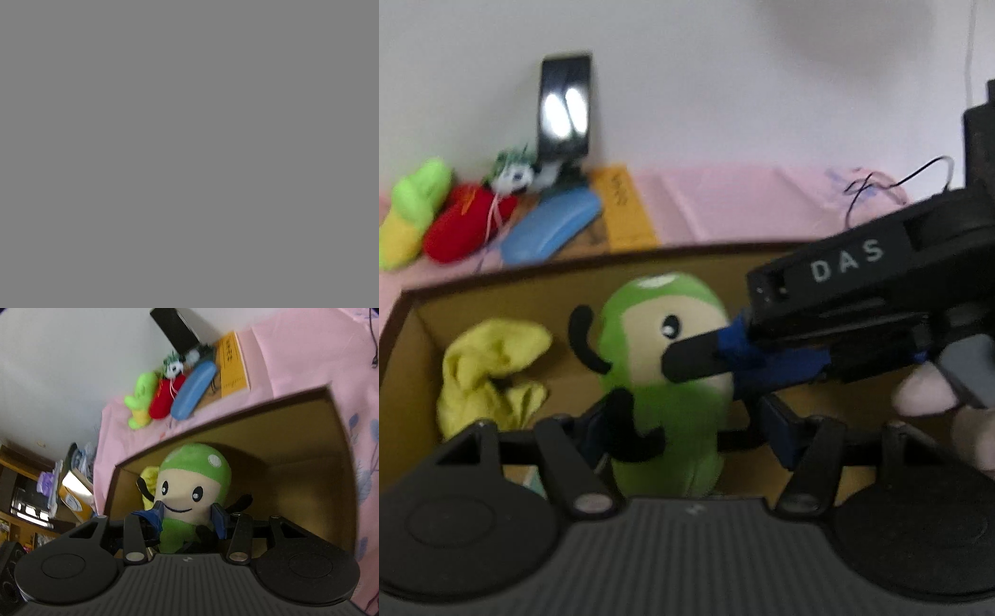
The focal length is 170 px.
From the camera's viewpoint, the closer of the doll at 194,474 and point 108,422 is the doll at 194,474.
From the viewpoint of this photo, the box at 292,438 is 0.142 metres away.
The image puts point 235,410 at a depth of 0.282 metres.
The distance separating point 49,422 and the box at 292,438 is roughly 1.238 metres.
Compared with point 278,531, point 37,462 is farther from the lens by 1.520 metres.
